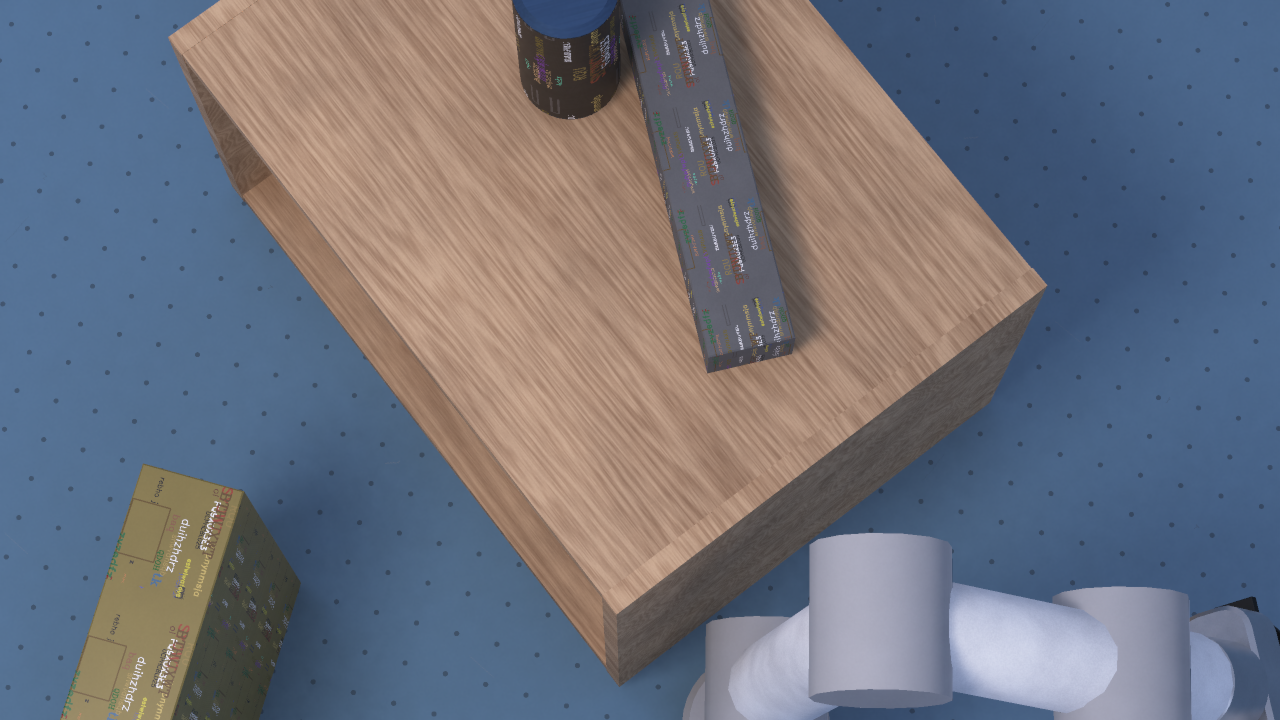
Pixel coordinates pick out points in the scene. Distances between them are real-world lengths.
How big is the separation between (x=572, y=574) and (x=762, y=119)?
342 millimetres

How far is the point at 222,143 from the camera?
1.800m

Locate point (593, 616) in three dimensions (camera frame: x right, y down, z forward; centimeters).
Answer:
(-2.7, 15.2, 183.7)

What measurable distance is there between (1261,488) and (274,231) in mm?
617

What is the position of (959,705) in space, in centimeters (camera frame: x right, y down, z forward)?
(18.9, 20.4, 183.8)

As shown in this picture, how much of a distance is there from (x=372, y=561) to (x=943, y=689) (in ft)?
1.791

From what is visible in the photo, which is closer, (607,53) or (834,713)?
(607,53)

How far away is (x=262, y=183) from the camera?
190.1cm

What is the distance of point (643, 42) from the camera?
5.287ft

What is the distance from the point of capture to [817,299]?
1.616 metres

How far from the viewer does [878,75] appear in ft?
6.334

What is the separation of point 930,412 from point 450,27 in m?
0.344

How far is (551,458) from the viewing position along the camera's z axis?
1.596 meters

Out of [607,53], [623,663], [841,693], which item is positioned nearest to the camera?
[841,693]

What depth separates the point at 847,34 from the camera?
1.937 metres

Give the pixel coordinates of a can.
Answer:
[568,54]

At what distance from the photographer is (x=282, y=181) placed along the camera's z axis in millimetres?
1631

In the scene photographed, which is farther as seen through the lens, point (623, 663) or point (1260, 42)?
point (1260, 42)
